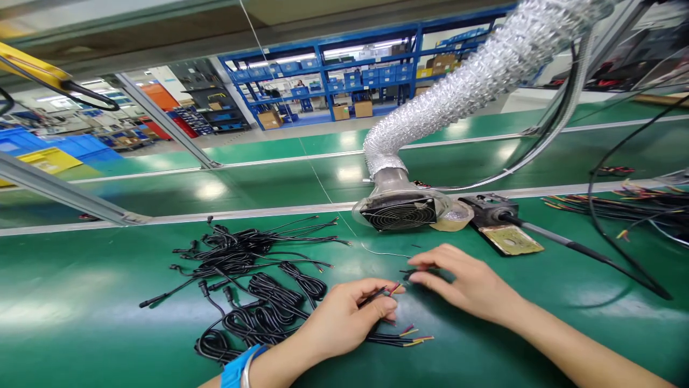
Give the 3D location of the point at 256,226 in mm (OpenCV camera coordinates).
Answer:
(-235, 98, 438)

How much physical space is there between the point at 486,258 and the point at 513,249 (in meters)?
0.05

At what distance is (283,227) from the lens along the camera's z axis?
42.7 cm

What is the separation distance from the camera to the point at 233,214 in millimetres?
467

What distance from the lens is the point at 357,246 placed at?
0.36m

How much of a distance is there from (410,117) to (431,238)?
310 millimetres

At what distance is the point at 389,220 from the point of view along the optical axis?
12.54 inches

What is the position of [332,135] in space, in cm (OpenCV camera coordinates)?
(-40.7, -217.1, 445.5)

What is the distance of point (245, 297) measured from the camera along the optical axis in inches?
12.45

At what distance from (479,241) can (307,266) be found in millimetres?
343

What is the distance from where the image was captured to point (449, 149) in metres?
1.09

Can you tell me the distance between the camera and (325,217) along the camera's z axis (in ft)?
1.49

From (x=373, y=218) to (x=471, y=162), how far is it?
3.864ft

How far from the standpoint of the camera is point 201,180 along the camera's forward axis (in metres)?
0.83

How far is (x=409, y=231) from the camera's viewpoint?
1.247 feet

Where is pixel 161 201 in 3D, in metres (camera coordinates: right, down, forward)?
(-0.783, 0.023, 0.709)
